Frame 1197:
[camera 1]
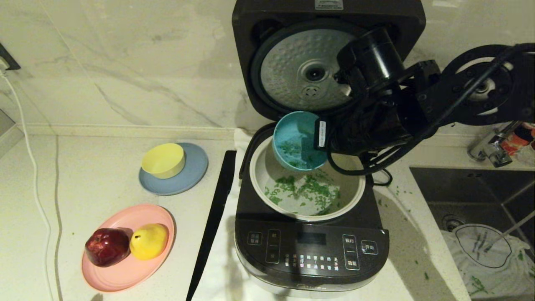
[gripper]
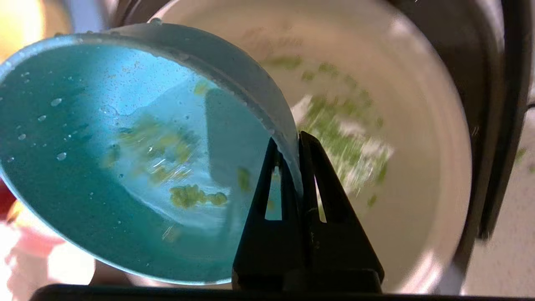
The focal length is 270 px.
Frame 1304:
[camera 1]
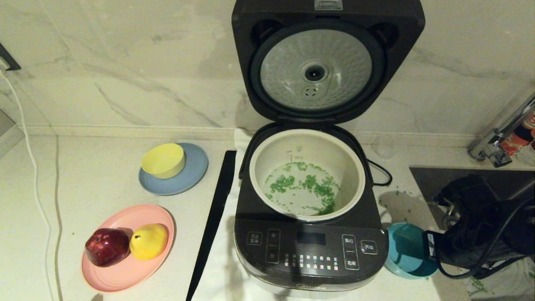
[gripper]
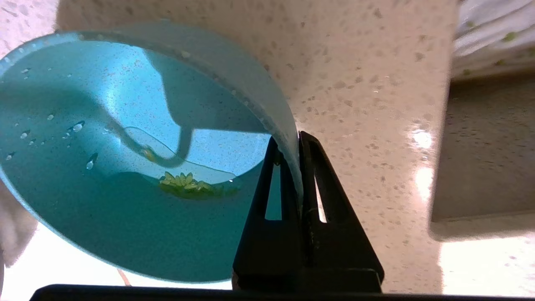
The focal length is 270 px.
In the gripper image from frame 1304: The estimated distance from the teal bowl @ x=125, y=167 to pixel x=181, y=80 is 7 centimetres.
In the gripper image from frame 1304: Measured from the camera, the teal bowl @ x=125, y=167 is 18 centimetres away.
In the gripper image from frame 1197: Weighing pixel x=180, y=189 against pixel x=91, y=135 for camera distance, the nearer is pixel x=91, y=135.
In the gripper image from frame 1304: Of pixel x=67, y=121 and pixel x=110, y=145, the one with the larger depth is pixel x=110, y=145.
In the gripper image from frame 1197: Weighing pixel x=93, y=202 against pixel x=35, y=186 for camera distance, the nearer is pixel x=35, y=186.
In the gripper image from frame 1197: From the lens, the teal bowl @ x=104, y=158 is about 16 centimetres away.
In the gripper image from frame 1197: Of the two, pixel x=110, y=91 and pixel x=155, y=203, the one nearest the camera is pixel x=110, y=91.
